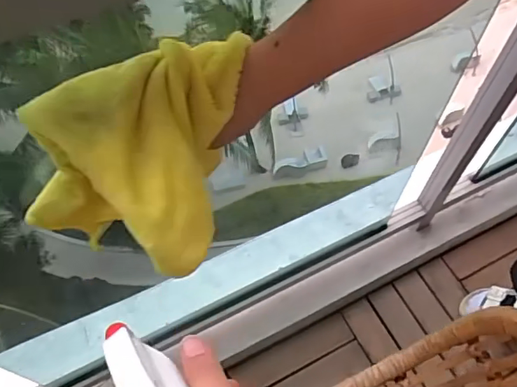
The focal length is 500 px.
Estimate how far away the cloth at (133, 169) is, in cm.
37.1
